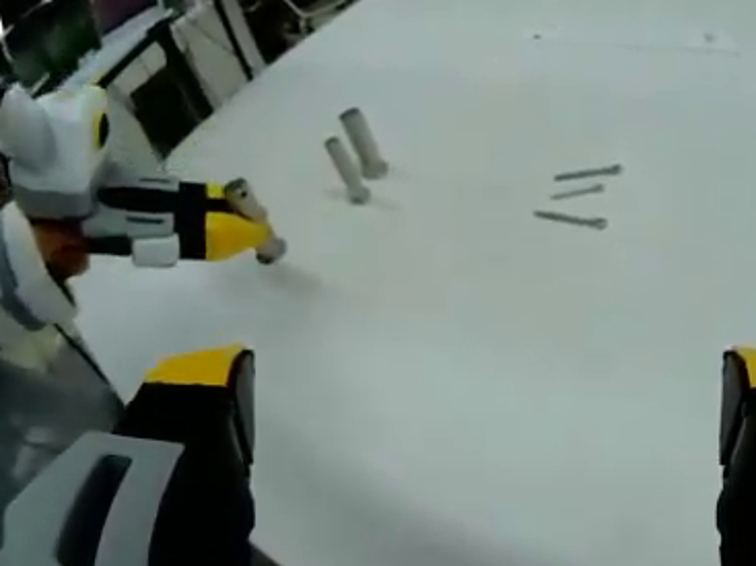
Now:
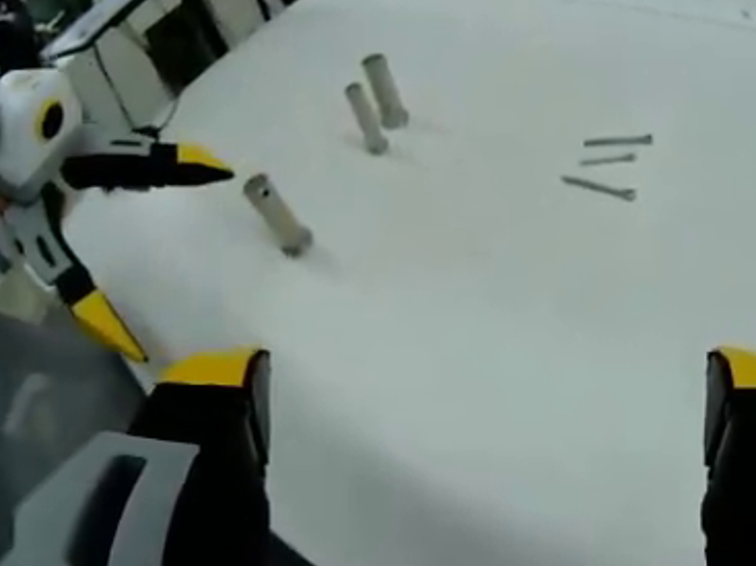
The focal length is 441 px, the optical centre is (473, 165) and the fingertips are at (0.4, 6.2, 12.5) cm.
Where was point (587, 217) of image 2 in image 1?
[561, 249]
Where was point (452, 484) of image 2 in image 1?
[440, 507]
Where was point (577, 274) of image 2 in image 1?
[554, 302]
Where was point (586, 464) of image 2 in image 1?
[575, 482]
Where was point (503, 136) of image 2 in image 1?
[477, 179]
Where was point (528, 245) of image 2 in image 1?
[505, 279]
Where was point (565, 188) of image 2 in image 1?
[538, 222]
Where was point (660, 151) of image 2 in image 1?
[629, 178]
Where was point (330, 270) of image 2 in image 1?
[319, 313]
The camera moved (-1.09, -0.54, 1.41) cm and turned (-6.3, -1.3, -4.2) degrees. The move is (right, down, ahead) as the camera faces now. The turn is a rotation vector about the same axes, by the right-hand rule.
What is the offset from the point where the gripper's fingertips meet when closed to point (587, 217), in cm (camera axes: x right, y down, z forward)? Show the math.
Same point in image 1: (561, 249)
Lens distortion: too large to triangulate
Depth: about 27.5 cm
Right of the camera: about 7.3 cm
Down from the camera: about 3.4 cm
Offset = (right, down, depth) - fingertips = (7.3, 3.4, 27.5) - (0.4, 6.2, 12.5) = (6.9, -2.8, 15.0) cm
Between the fingers? no
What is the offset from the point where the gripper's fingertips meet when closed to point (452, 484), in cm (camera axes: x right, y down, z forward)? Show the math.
Same point in image 1: (440, 507)
Lens distortion: too large to triangulate
Depth: about 17.3 cm
Right of the camera: about -1.0 cm
Down from the camera: about 15.6 cm
Offset = (right, down, depth) - fingertips = (-1.0, 15.6, 17.3) - (0.4, 6.2, 12.5) = (-1.4, 9.4, 4.8) cm
Between the fingers? no
